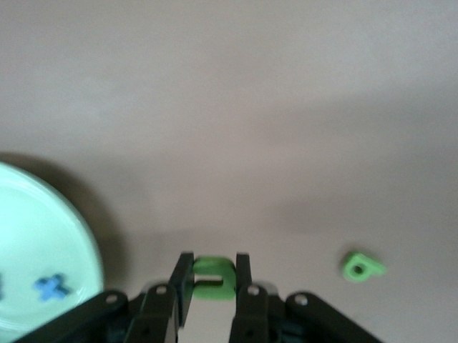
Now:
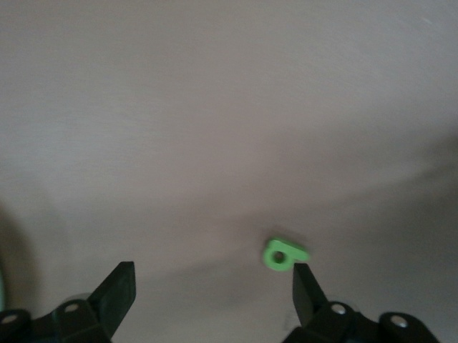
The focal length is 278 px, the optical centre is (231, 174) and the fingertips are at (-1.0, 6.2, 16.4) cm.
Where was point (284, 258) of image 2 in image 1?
[364, 270]
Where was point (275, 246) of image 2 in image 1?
[358, 259]
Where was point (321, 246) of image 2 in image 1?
[397, 261]
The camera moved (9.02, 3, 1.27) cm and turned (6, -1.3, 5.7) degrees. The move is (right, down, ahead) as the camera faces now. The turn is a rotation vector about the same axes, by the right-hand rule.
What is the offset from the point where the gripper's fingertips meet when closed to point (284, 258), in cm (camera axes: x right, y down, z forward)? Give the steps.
In image 1: (364, 270)
Lens distortion: small
Corrected for the turn = (364, 270) rotated by (-6, 1.3, -5.7) degrees = (388, 290)
Shift in x = 388 − 284 = 104 px
Pixels from centre = 388 − 231 = 157 px
Depth = (focal length × move right − pixels from centre × move ahead) ÷ shift = (278 × 9.02 − 157 × 1.27) ÷ 104 = (2507.56 − 199.39) ÷ 104 = 2308.17 ÷ 104 = 22.2 cm
Right of the camera = (x − centre x) × depth ÷ focal length = (284 − 231) × 22.2 ÷ 278 = 4.2 cm
Down from the camera = (y − centre y) × depth ÷ focal length = (258 − 174) × 22.2 ÷ 278 = 6.7 cm
From the fingertips = (right, down, depth) − fingertips = (4.2, 6.7, 22.2) − (-1.0, 6.2, 16.4) = (5.2, 0.5, 5.8) cm
If I closed now, would that point be between the fingertips? no
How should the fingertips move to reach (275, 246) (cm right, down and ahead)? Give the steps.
In image 1: (358, 259)
Lens distortion: small
Corrected for the turn = (358, 259) rotated by (-6, 1.3, -5.7) degrees = (380, 279)
Shift in x = 380 − 275 = 105 px
Pixels from centre = 380 − 231 = 149 px
Depth = (focal length × move right − pixels from centre × move ahead) ÷ shift = (278 × 9.02 − 149 × 1.27) ÷ 105 = (2507.56 − 189.23) ÷ 105 = 2318.33 ÷ 105 = 22.1 cm
Right of the camera = (x − centre x) × depth ÷ focal length = (275 − 231) × 22.1 ÷ 278 = 3.5 cm
Down from the camera = (y − centre y) × depth ÷ focal length = (246 − 174) × 22.1 ÷ 278 = 5.7 cm
From the fingertips = (right, down, depth) − fingertips = (3.5, 5.7, 22.1) − (-1.0, 6.2, 16.4) = (4.5, -0.5, 5.7) cm
If I closed now, would that point be between the fingertips? no
